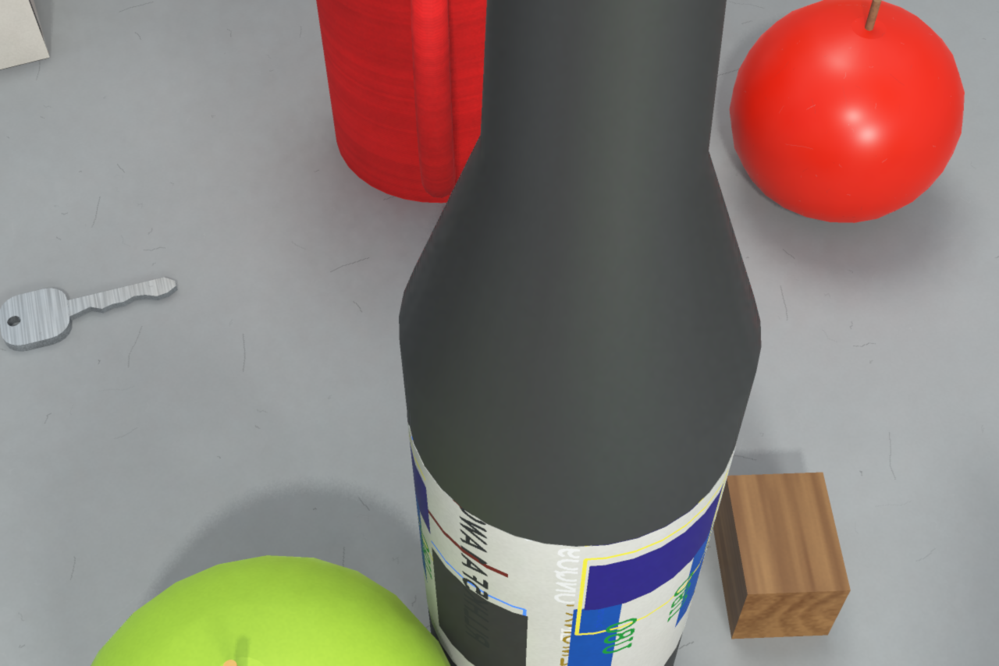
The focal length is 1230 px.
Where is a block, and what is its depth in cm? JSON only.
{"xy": [779, 556], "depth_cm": 30.2}
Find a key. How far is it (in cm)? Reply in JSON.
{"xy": [58, 313], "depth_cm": 37.8}
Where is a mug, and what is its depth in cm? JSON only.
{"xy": [386, 90], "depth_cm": 37.5}
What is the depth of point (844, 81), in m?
0.356
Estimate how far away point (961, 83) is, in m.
0.373
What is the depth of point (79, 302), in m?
0.381
